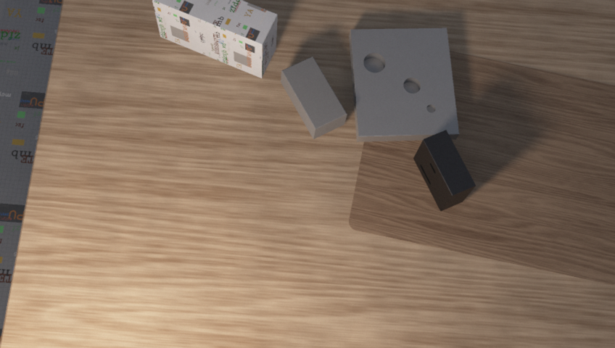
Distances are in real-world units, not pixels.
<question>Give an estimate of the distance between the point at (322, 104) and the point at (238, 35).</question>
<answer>about 12.6 centimeters</answer>
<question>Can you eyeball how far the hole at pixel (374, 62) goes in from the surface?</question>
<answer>about 1.4 centimeters</answer>
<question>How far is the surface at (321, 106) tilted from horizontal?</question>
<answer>about 0 degrees</answer>
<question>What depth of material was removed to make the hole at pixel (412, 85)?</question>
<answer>about 1.3 centimeters</answer>
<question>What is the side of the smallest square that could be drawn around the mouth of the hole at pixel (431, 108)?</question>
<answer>about 1.1 centimeters</answer>
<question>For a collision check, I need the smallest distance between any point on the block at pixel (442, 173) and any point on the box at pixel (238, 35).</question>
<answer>about 20.7 centimeters</answer>
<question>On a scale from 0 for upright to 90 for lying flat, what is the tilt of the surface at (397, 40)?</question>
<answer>about 90 degrees</answer>
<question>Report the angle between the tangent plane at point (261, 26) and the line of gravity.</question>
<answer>about 90 degrees</answer>
